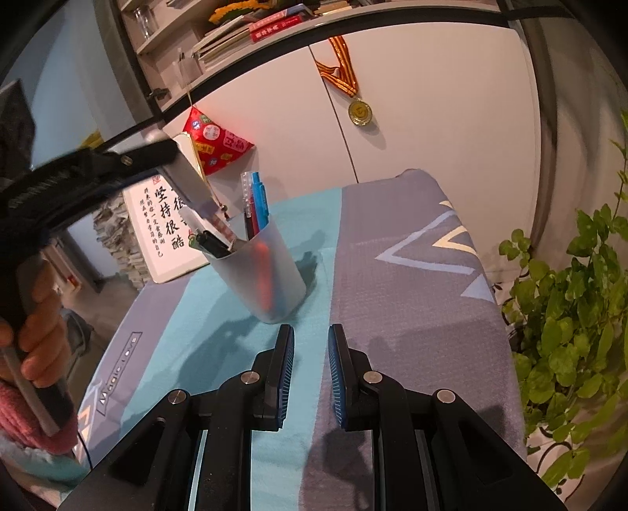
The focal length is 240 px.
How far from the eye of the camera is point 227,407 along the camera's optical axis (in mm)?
61

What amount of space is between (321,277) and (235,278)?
0.104m

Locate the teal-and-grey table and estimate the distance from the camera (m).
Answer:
(401, 298), 0.213 m

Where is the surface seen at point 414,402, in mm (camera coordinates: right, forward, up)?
(35, 68, -46)

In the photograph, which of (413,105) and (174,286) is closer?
(174,286)

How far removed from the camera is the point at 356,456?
0.125 m

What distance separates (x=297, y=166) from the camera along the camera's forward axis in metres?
0.599

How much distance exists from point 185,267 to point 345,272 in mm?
294

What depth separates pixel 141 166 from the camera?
104 millimetres

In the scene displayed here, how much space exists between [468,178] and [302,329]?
567mm

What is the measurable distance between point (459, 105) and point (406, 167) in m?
0.216

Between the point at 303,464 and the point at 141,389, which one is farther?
the point at 141,389

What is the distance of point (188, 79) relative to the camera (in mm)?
473

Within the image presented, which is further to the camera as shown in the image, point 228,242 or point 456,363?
point 228,242

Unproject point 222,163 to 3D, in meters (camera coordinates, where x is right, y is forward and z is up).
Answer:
(-0.234, 0.560, 0.273)

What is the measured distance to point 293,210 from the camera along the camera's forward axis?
425 millimetres

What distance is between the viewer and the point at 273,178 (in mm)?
637

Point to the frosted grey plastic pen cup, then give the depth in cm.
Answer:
[262, 270], 20.7 cm

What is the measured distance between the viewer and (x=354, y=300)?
0.232 m
